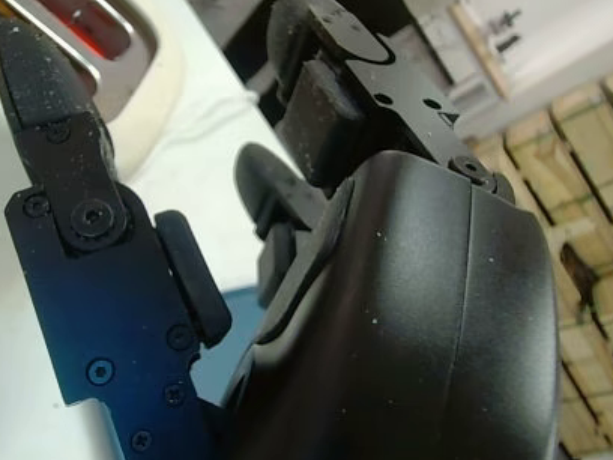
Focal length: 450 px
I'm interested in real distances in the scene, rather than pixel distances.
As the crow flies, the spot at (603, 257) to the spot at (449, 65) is 1.45 metres.
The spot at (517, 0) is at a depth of 3.08 metres.
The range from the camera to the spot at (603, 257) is 2.88 metres.
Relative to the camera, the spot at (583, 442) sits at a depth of 3.24 metres.
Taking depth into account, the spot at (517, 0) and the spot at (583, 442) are 2.89 metres apart.
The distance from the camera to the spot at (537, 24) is 3.07 metres.
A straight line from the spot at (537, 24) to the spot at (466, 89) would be 0.53 metres long.
